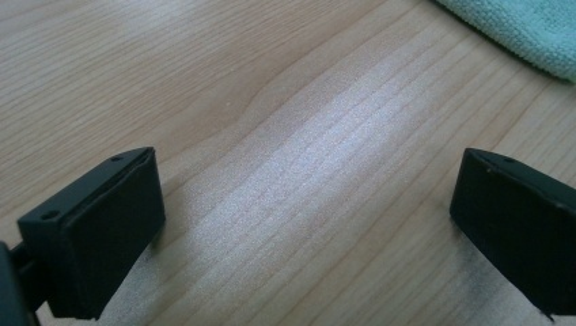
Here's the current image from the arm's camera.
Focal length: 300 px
The spot at column 280, row 190 or the spot at column 184, row 21, farther from camera? Reply in plain English.

The farther one is the spot at column 184, row 21.

Report the depth value at the spot at column 337, row 128. Reply in plain English.

10.8 centimeters from the camera.

For this image, determine the depth of the spot at column 292, row 18. Reply in plain English.

12.9 centimeters from the camera.

Looking at this photo, what's the depth of the spot at column 493, row 292? Reply in plain English.

Estimated at 8.7 centimeters.

